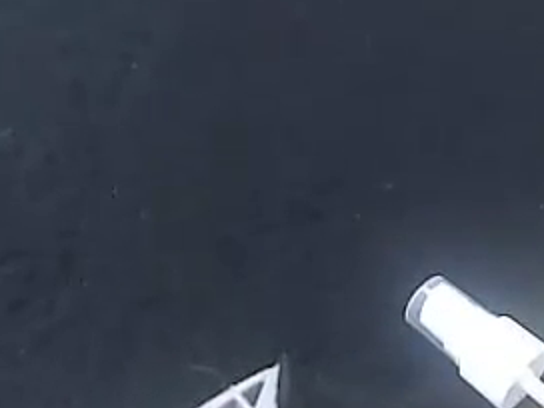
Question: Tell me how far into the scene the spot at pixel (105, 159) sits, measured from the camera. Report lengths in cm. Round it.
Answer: The depth of the spot at pixel (105, 159) is 33 centimetres.

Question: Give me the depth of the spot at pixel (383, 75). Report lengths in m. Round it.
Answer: The z-distance from the camera to the spot at pixel (383, 75) is 0.36 metres.

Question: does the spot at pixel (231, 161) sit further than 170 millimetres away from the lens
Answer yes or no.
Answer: Yes

